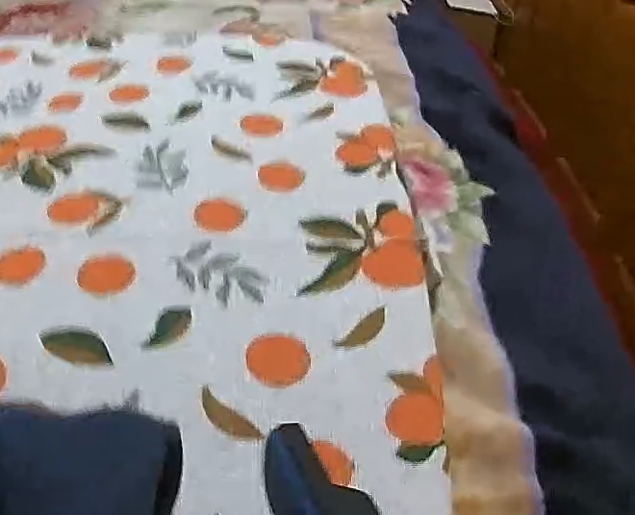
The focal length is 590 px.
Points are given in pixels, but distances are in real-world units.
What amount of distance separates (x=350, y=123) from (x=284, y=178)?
0.166 ft

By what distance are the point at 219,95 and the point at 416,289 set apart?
0.412ft

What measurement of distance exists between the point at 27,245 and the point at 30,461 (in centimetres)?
9.1

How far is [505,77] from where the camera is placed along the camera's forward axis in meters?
1.959

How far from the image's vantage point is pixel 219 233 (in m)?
0.196

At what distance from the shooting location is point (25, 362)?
150mm

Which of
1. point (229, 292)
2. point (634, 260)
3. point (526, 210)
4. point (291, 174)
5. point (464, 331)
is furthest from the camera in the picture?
point (634, 260)

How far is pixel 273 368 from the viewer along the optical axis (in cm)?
16.4

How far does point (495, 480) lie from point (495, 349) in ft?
0.394

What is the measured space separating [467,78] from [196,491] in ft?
2.943

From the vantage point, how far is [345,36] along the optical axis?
990mm

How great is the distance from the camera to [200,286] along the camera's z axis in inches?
7.07

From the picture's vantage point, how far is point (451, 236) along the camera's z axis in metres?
0.615

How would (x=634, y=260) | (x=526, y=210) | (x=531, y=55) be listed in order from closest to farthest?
(x=526, y=210)
(x=634, y=260)
(x=531, y=55)

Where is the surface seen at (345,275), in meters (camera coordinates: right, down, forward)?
(0.009, 0.006, 0.193)

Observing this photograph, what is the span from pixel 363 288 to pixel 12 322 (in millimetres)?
108

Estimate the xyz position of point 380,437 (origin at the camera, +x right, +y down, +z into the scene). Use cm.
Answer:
(1.8, 4.6, 15.4)

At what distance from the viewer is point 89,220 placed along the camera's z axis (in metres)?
0.192

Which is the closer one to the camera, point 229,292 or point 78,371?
point 78,371

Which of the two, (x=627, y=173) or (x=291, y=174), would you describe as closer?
(x=291, y=174)

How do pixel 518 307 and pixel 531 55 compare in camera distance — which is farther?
pixel 531 55

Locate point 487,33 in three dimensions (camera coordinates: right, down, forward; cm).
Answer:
(64.0, -77.0, 197.4)

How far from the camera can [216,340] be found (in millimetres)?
167
